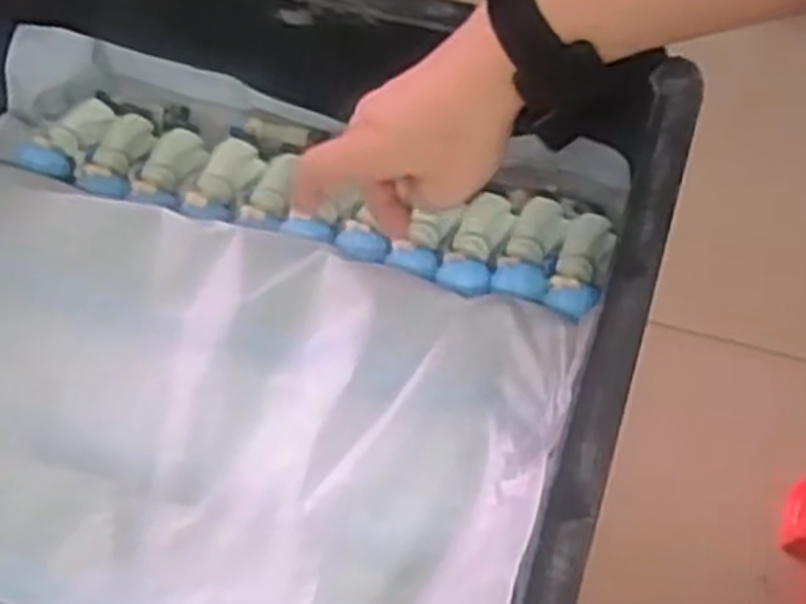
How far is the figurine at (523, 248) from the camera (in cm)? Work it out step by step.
Edges: (547, 196), (514, 296)
Physical span ≈ 5.4 cm
Apparent span = √((547 − 514)² + (296 − 196)²) = 105 px
Focal length ≈ 1050 px
Depth = focal length × physical span / apparent span = 1050 × 5.4 / 105 = 54.0 cm
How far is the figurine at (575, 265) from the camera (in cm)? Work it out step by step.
Edges: (596, 212), (565, 316)
Physical span ≈ 5.4 cm
Apparent span = √((596 − 565)² + (316 − 212)²) = 109 px
Depth = focal length × physical span / apparent span = 1050 × 5.4 / 109 = 52.0 cm
